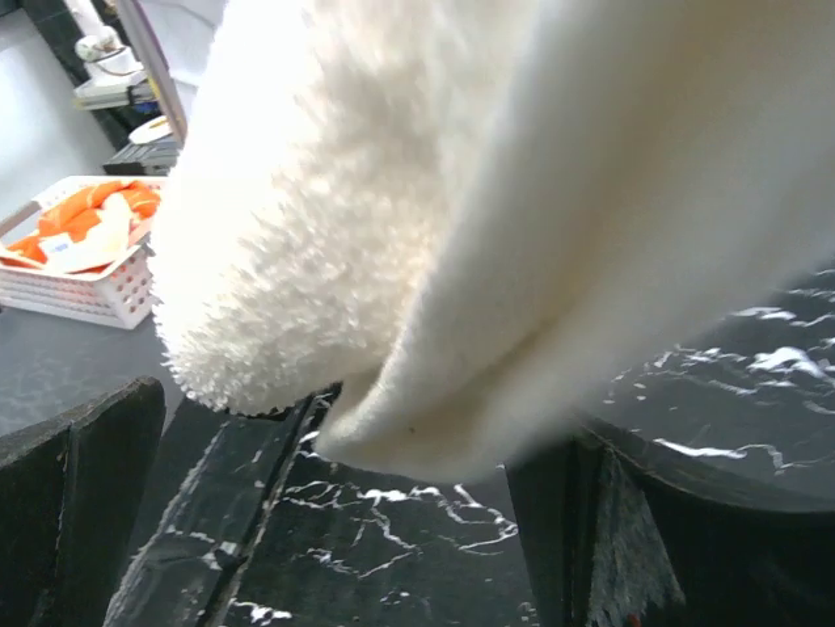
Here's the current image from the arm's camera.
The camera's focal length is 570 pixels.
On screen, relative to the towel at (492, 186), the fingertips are lower.
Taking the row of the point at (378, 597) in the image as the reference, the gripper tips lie above it.
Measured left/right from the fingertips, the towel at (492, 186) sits 2.2 centimeters right.
